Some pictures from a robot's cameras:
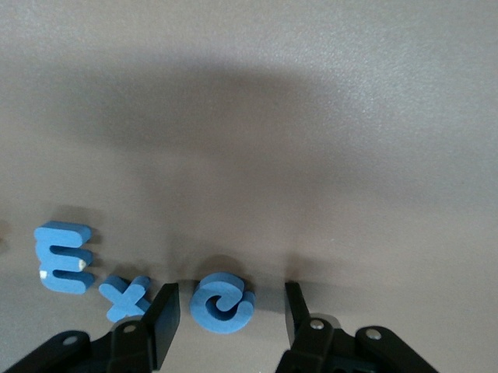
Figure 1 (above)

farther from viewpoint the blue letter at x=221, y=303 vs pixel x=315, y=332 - The blue letter at x=221, y=303.
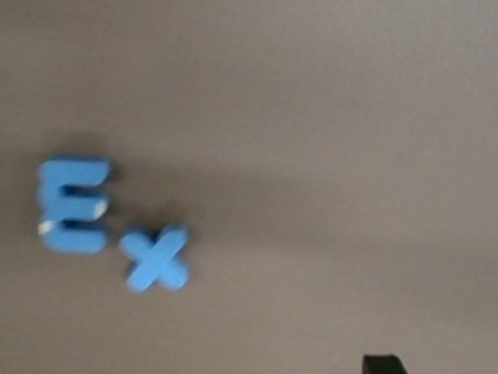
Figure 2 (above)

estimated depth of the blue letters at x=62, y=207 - 10.4 inches.
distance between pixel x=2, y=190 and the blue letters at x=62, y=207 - 1.0 inches.
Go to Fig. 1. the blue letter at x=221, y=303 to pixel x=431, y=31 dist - 5.9 inches.
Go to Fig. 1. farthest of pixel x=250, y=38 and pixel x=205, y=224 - Pixel x=205, y=224.
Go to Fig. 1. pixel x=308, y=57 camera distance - 4.7 inches.
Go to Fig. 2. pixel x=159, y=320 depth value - 11.4 inches.
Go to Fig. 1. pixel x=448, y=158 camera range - 5.1 inches.
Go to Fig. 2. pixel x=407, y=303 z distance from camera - 11.4 inches.
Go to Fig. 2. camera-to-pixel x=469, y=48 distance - 10.0 inches.
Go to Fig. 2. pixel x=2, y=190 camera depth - 10.5 inches.
